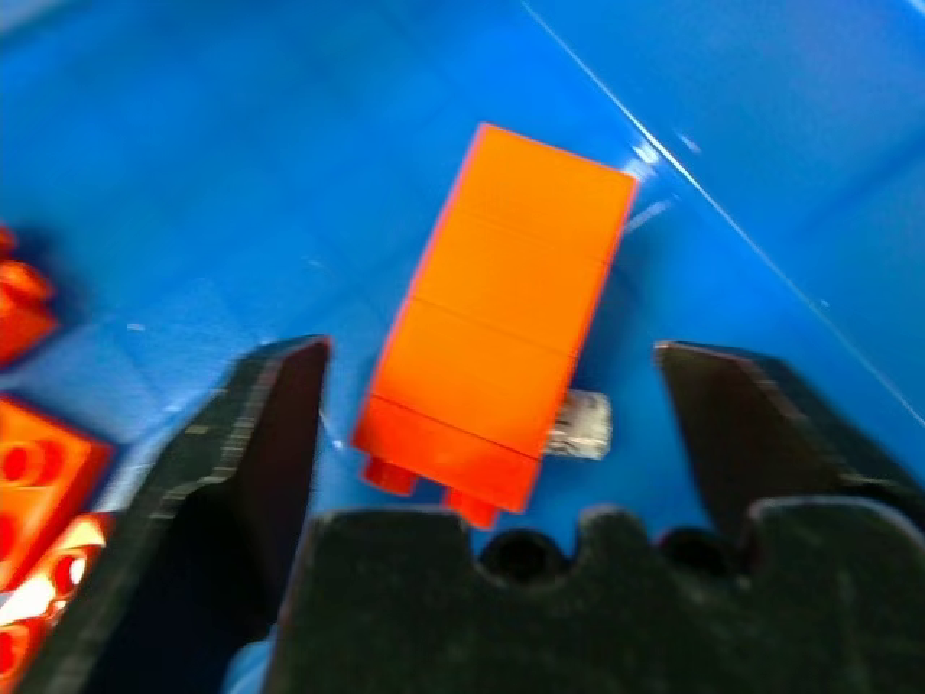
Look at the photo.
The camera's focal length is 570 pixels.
Set the gripper width for the long orange brick: how wide is it in metres? roughly 0.03 meters
The long orange brick, length end to end in metres? It's 0.07 meters long.
How far is the battery from where the picture was taken in metres? Approximately 0.11 meters.
Let me check the distance from the battery to the long orange brick. [metres] Roughly 0.03 meters in a straight line.
